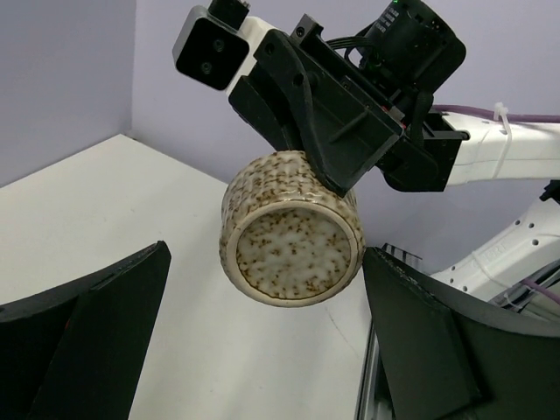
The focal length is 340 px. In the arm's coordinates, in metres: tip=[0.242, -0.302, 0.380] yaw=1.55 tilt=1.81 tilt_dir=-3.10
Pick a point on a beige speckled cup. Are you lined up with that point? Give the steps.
Beige speckled cup: at (292, 244)
Spot straight below the gripper: (265, 252)
Gap right in the picture ≈ 0.011 m
Gap up in the picture ≈ 0.001 m
Picture right, in the arm's axes = (cos(yaw), sin(yaw)) = (cos(1.55), sin(1.55)) = (0.021, 1.000)
Picture up, in the arm's axes = (-sin(yaw), cos(yaw)) = (-1.000, 0.021)
Move = gap right × picture right + gap up × picture up = 0.011 × (0.021, 1.000) + 0.001 × (-1.000, 0.021) = (-0.001, 0.011) m
Target = tip + move = (0.242, -0.302) + (-0.001, 0.011) = (0.241, -0.291) m
Length of the move = √((-0.001)² + 0.011²) = 0.011 m
Lined up (within 0.02 m)? 0.011 < 0.02, so yes
